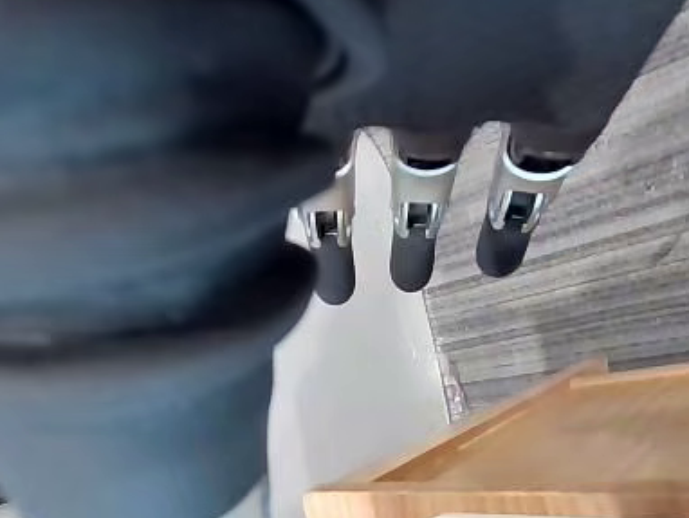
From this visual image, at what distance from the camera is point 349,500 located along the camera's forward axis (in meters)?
0.262

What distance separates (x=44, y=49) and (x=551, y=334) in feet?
2.230

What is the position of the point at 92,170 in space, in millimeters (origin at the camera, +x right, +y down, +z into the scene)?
(-19, -6, 44)

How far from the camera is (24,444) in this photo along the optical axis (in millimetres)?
52

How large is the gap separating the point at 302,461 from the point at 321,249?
379 mm

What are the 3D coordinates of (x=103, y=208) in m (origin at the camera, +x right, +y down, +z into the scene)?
(-0.019, -0.004, 0.045)

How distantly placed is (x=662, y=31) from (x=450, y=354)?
69.9 cm

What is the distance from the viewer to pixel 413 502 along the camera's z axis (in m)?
0.242

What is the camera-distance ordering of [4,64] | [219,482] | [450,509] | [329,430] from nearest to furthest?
[4,64] → [219,482] → [450,509] → [329,430]

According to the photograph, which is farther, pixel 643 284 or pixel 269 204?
pixel 643 284

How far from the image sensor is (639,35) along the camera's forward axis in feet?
0.235

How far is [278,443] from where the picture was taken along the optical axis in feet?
1.536

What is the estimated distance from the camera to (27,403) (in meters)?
0.050

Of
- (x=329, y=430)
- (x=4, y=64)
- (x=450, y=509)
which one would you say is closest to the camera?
(x=4, y=64)

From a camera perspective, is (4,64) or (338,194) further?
(338,194)

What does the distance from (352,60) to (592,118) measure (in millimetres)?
56

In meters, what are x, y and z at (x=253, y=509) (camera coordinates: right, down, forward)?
(-0.011, 0.030, 0.064)

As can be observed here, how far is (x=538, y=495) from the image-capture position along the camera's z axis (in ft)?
0.721

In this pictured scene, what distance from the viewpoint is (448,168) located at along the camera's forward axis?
0.159 m

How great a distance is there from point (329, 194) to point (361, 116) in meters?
0.071

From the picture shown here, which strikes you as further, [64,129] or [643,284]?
[643,284]

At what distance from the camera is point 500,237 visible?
171 mm

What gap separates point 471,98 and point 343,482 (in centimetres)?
25.9
